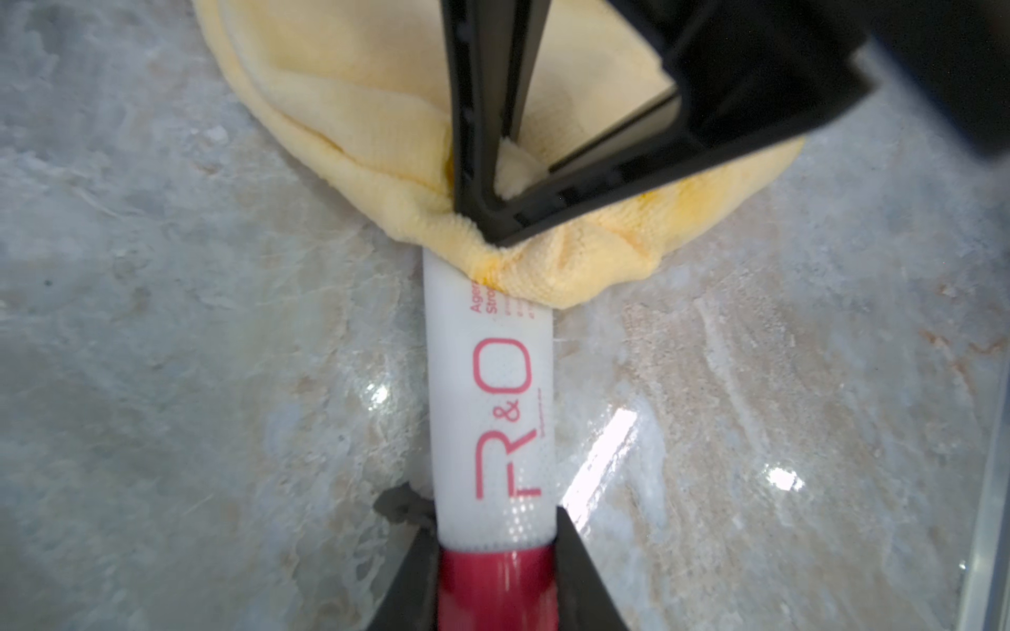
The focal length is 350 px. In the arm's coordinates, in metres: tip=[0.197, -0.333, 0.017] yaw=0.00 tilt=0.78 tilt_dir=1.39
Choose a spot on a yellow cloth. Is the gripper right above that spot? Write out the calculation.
Yellow cloth: pixel (338, 98)
Where the gripper would land: (499, 517)
Error right in the picture ~ -0.049 m
Error up in the picture ~ 0.105 m
Picture right, in the arm's axes = (cos(yaw), sin(yaw)) = (cos(0.00), sin(0.00)) = (1.000, 0.000)
Picture up, in the arm's axes = (-sin(yaw), cos(yaw)) = (0.000, 1.000)
Move = error right * picture right + error up * picture up = -0.049 * (1.000, 0.000) + 0.105 * (0.000, 1.000) = (-0.049, 0.105) m
Goal = tip + move = (0.197, -0.333) + (-0.049, 0.105) = (0.148, -0.228) m
Distance to move = sqrt((-0.049)**2 + 0.105**2) = 0.116 m
Lined up (within 0.02 m)? 0.116 >= 0.02, so no
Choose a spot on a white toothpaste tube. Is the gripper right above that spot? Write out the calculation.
White toothpaste tube: pixel (488, 415)
Where the gripper would land: (499, 517)
Error right in the picture ~ -0.006 m
Error up in the picture ~ 0.024 m
Picture right, in the arm's axes = (cos(yaw), sin(yaw)) = (cos(0.00), sin(0.00)) = (1.000, 0.000)
Picture up, in the arm's axes = (-sin(yaw), cos(yaw)) = (0.000, 1.000)
Move = error right * picture right + error up * picture up = -0.006 * (1.000, 0.000) + 0.024 * (0.000, 1.000) = (-0.006, 0.024) m
Goal = tip + move = (0.197, -0.333) + (-0.006, 0.024) = (0.191, -0.309) m
Distance to move = sqrt((-0.006)**2 + 0.024**2) = 0.025 m
Lined up (within 0.02 m)? 0.025 >= 0.02, so no
